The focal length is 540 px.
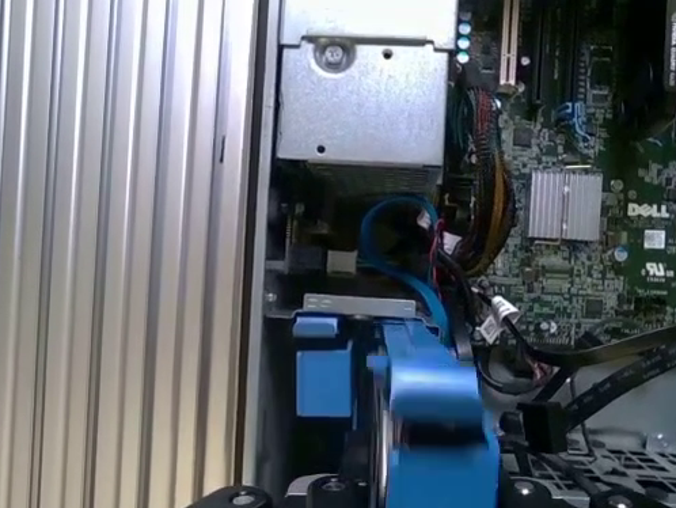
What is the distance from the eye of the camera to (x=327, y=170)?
0.709 feet

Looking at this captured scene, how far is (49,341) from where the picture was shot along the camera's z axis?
1.253 feet

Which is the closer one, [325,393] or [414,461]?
[414,461]

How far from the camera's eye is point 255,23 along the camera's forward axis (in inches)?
15.15

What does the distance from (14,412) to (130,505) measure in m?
0.105

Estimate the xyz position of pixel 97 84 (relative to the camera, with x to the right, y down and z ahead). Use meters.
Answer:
(-0.167, -0.117, 0.391)

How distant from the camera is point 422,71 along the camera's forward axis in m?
0.201

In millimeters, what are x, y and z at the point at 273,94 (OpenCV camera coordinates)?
(-23, -59, 204)

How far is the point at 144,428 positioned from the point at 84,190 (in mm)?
170

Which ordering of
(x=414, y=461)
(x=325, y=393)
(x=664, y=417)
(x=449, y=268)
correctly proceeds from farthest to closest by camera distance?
(x=664, y=417), (x=449, y=268), (x=325, y=393), (x=414, y=461)

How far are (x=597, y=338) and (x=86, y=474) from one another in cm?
36.0

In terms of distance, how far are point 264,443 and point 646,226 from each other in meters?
0.266

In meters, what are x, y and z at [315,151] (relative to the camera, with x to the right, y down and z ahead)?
(-0.008, -0.038, 0.204)

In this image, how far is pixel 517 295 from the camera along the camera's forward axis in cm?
33.3

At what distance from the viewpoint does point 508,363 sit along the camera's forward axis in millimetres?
337

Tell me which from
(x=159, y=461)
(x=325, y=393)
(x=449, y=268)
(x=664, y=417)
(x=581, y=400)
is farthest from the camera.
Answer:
(x=159, y=461)

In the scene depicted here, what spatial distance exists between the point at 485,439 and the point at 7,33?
43.7cm

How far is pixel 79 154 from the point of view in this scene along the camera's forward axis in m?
0.390

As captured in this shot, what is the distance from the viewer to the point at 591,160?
33.0 centimetres

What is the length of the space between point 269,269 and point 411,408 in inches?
4.48

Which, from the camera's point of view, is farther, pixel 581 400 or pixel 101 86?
pixel 101 86

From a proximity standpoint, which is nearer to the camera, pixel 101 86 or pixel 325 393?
pixel 325 393

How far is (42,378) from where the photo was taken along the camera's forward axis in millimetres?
385
